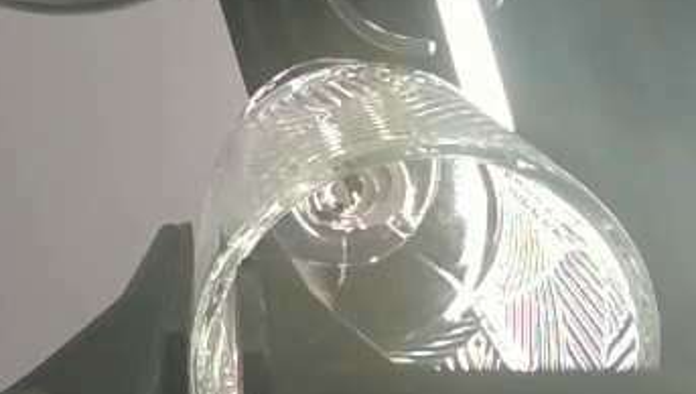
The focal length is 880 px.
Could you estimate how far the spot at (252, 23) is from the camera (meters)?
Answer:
It's 2.544 meters away.
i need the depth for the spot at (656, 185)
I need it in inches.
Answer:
It's roughly 78.5 inches from the lens.
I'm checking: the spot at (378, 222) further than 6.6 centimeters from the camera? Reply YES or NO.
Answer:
YES.
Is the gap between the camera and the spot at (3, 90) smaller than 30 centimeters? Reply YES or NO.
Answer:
NO.
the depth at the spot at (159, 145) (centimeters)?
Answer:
About 76.7 centimeters from the camera.
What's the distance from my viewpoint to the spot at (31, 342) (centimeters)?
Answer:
The depth is 66.6 centimeters.
